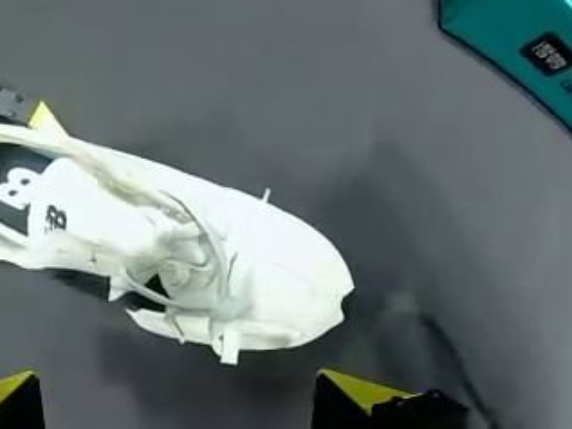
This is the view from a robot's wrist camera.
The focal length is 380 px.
1. Please tell me whether the shoe seen at (136, 233) or pixel (156, 341) is farther from the camera.
[1] the shoe seen at (136, 233)
[2] pixel (156, 341)
2
2. Estimate the camera's range to pixel (356, 291).
[1] 19.6 centimeters
[2] 30.1 centimeters
[3] 46.2 centimeters
2
3. How much distance separates the camera from pixel (271, 309)?
[1] 11.9 centimeters
[2] 6.4 centimeters
[3] 22.0 centimeters
3
4. hey which is further back, pixel (471, 269) or pixel (0, 301)
[1] pixel (0, 301)
[2] pixel (471, 269)
2
5. Report the point-to-point distance between pixel (271, 309) and the shoe seen at (136, 233).
[1] 18.2 centimeters
[2] 9.1 centimeters
[3] 6.4 centimeters
[4] 12.9 centimeters
2
6. What's the distance from my viewpoint to pixel (264, 166)?
[1] 15.9 centimeters
[2] 29.1 centimeters
2
